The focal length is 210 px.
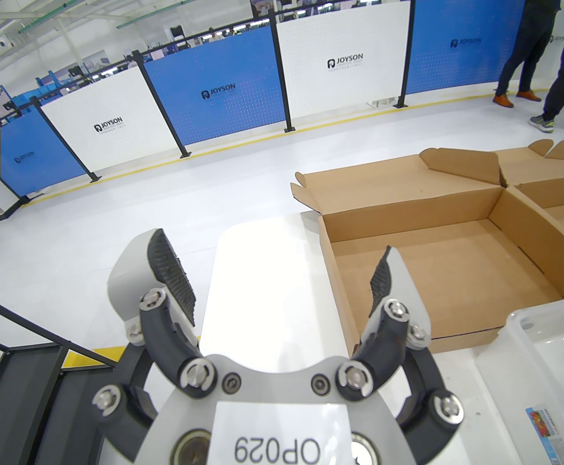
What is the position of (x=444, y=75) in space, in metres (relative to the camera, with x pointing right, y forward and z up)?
(2.013, 2.290, 1.907)

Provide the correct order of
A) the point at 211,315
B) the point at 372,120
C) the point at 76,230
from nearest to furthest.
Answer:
the point at 211,315 → the point at 76,230 → the point at 372,120

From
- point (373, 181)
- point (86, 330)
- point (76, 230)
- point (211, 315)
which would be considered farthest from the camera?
point (76, 230)

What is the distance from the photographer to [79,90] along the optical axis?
2060 millimetres

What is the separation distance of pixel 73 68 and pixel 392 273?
4.584 m

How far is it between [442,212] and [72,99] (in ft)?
11.028

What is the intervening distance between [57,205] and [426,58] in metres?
4.672

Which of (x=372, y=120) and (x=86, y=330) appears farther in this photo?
(x=372, y=120)

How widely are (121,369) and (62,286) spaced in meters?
2.072

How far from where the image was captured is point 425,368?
0.070 m

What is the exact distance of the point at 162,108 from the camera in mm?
2360

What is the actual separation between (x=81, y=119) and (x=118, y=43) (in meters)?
1.795

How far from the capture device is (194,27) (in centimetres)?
291.6

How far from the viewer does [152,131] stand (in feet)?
8.154

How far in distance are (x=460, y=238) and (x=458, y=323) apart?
0.539 ft

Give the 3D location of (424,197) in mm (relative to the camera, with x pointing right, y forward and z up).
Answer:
(258, 351, 67)

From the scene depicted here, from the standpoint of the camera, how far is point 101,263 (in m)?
1.555

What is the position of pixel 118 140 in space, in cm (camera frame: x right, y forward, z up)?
(-189.2, 247.5, 117.4)

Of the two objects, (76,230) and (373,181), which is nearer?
(373,181)

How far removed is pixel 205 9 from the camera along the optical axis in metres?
2.796

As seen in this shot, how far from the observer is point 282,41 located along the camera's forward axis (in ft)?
6.848

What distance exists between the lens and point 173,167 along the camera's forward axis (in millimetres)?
2508

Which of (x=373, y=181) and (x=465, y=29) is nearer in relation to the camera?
(x=373, y=181)
